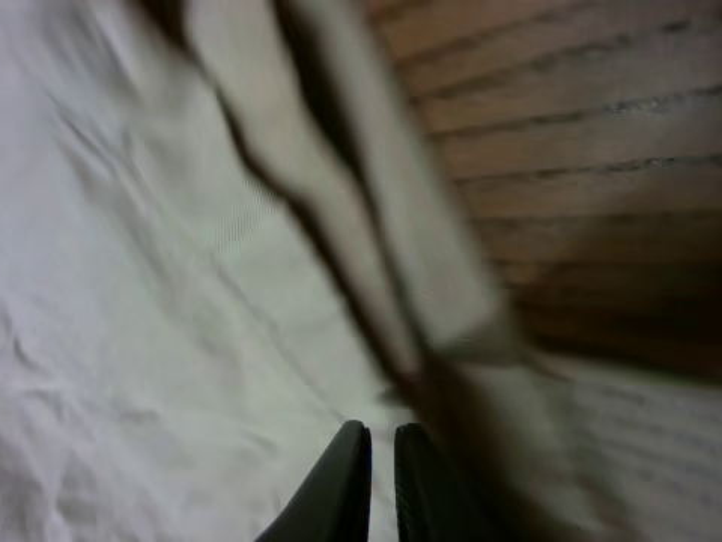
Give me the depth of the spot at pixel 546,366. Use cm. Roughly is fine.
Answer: Around 10 cm.
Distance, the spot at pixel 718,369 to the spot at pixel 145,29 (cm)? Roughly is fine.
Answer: Around 15 cm.
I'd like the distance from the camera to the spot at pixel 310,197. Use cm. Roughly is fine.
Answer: Around 12 cm.
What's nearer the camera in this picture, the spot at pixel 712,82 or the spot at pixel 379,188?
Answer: The spot at pixel 712,82.
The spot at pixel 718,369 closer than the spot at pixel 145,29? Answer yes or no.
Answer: Yes.
